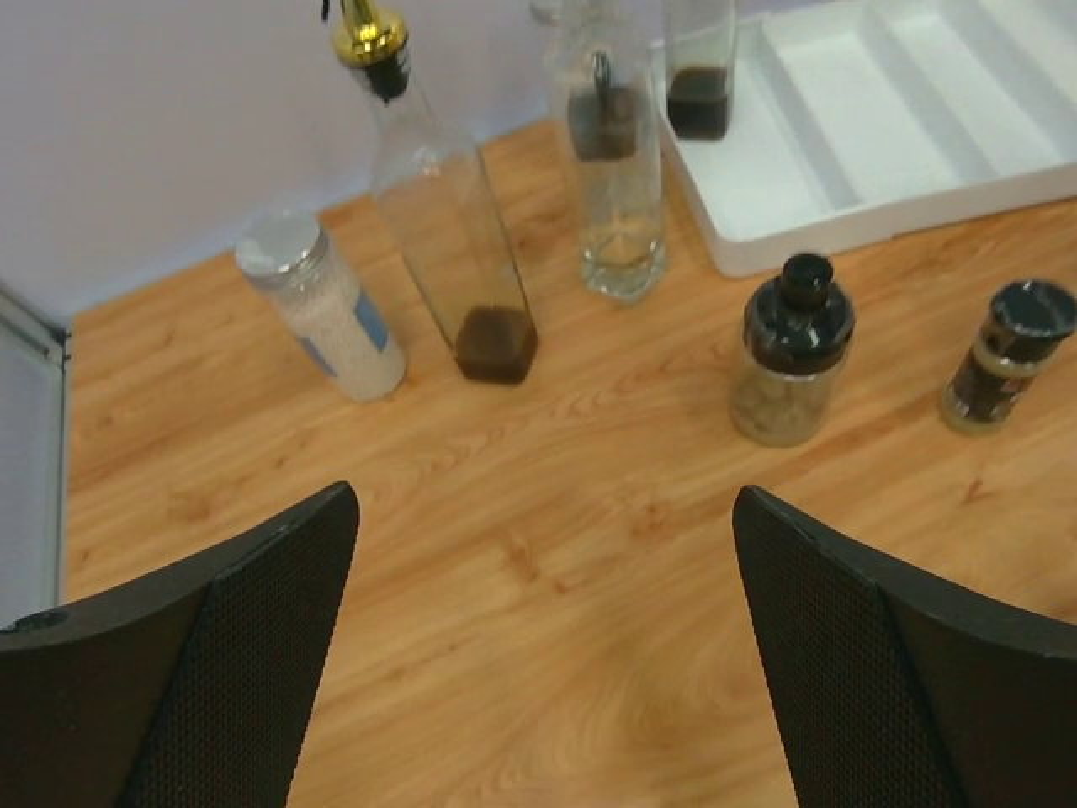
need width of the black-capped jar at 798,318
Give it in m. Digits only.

0.056

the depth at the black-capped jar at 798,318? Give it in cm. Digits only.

34.7

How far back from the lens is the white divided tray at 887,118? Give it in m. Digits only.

0.565

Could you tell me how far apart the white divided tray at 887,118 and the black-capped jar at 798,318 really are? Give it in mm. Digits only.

340

